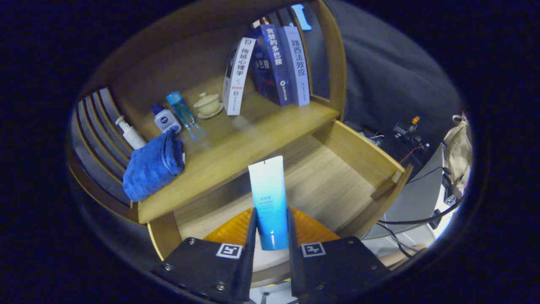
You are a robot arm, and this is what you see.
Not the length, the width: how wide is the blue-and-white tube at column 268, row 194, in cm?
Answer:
Approximately 3.6cm
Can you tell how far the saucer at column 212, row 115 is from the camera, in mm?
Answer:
Approximately 355mm
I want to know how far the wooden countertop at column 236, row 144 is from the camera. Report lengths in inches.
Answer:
Approximately 10.4in
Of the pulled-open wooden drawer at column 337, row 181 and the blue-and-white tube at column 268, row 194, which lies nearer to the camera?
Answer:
The blue-and-white tube
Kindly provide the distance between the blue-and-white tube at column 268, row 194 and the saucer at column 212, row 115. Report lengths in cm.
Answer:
Approximately 32.7cm
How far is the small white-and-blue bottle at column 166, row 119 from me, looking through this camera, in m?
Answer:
Approximately 0.300m
